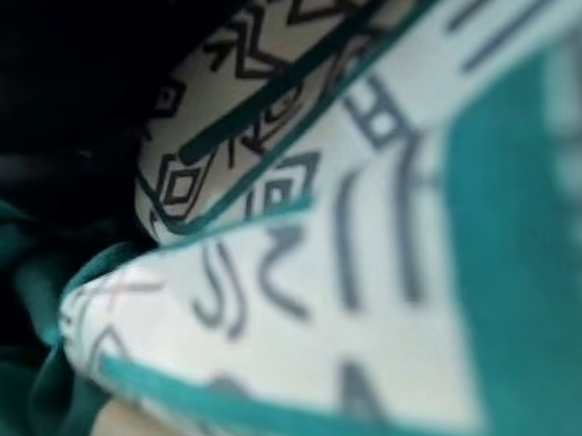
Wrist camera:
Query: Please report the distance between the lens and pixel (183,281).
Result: around 8.0 cm
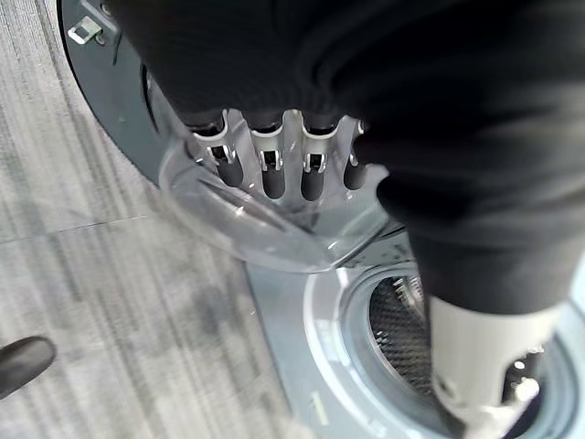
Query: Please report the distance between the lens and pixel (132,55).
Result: around 25.6 cm
